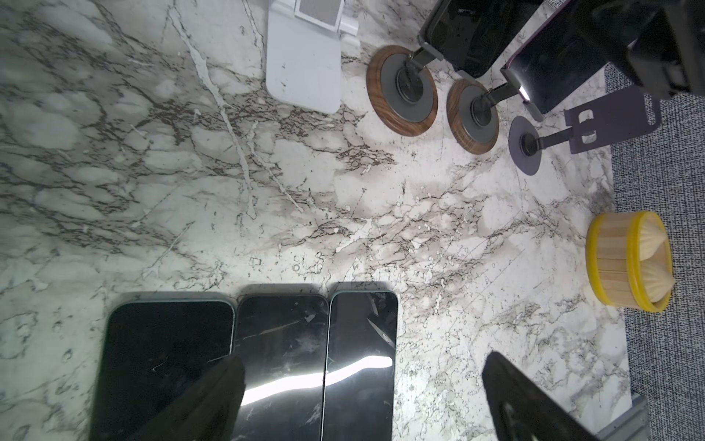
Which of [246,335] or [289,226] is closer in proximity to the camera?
[246,335]

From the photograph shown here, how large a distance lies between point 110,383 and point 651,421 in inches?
34.32

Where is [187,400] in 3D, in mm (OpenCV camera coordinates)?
(-48, 44, 67)

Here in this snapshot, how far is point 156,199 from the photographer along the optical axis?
17.2cm

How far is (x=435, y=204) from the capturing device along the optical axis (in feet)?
0.948

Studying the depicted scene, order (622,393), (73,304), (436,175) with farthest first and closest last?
(622,393) > (436,175) > (73,304)

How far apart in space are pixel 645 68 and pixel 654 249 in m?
0.453

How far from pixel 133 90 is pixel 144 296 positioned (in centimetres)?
13.3

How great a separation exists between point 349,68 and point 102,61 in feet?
0.614

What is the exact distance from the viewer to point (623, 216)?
1.419 ft

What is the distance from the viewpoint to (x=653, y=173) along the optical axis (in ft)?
1.704

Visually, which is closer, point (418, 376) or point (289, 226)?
point (289, 226)

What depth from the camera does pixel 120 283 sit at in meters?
0.160

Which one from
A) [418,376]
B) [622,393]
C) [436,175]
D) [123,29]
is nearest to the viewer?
[123,29]

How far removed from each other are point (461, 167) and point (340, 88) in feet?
0.566

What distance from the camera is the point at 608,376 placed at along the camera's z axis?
1.473ft

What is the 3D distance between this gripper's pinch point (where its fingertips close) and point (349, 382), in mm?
150

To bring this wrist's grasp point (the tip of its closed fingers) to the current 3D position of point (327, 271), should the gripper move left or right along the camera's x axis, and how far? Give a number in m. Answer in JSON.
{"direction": "left", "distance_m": 0.031}

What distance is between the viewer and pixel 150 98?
0.572 feet

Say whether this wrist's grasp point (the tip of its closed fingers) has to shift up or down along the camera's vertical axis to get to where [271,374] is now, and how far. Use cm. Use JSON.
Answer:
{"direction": "down", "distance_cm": 5.7}

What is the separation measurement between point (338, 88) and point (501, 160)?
0.251m

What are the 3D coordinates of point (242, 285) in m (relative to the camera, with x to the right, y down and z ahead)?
(-0.095, 0.044, 0.193)

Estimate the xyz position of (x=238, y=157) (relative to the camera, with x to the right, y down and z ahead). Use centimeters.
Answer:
(-10.0, -5.2, 19.8)

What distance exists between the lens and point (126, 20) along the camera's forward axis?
17.2 cm

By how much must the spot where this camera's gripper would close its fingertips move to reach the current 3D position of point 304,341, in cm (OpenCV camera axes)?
(-4.8, 3.9, 11.1)

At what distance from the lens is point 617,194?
57.0 centimetres

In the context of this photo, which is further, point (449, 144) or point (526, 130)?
point (526, 130)
